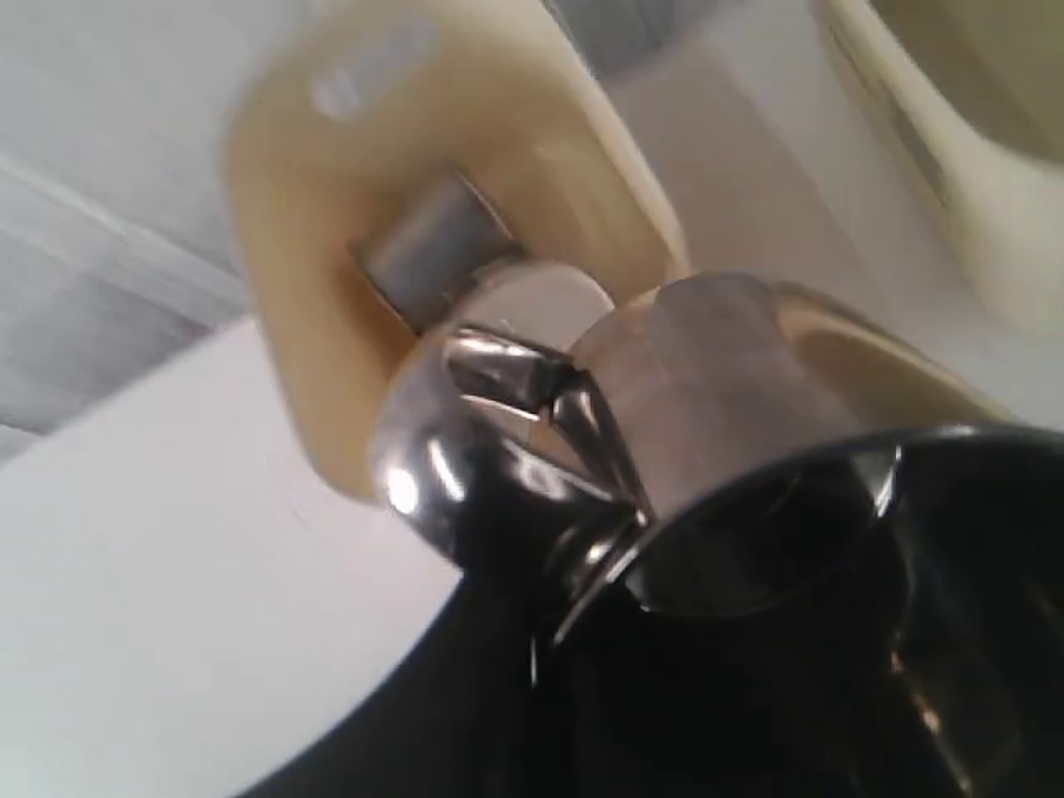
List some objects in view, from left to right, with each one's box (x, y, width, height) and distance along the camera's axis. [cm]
beige plastic bin: [226, 0, 459, 499]; 46.1 cm
beige plastic bin: [818, 0, 246, 331]; 41.1 cm

